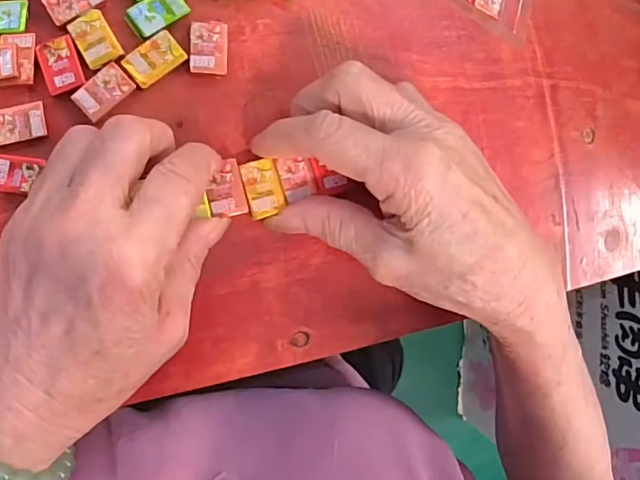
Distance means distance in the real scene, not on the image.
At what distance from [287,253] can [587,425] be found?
0.642 feet

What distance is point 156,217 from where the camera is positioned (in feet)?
0.59

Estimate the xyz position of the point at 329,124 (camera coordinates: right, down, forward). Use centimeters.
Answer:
(0.5, -4.6, 21.1)

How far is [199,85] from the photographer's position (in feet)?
0.78

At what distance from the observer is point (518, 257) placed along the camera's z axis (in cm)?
21.7

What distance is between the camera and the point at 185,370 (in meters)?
0.25

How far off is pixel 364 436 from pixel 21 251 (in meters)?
0.19

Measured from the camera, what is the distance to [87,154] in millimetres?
185

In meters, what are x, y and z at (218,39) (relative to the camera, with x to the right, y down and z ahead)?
(-0.041, -0.092, 0.230)

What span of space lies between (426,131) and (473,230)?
4.2cm

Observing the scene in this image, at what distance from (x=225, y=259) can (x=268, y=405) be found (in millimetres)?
85

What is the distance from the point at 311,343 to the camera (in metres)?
0.27

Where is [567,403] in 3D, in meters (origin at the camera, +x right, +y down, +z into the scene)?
(0.136, 0.077, 0.257)

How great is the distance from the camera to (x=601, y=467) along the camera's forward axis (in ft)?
0.91

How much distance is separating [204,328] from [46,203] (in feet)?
0.34

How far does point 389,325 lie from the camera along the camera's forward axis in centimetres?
28.3

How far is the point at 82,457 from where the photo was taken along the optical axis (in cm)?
22.2
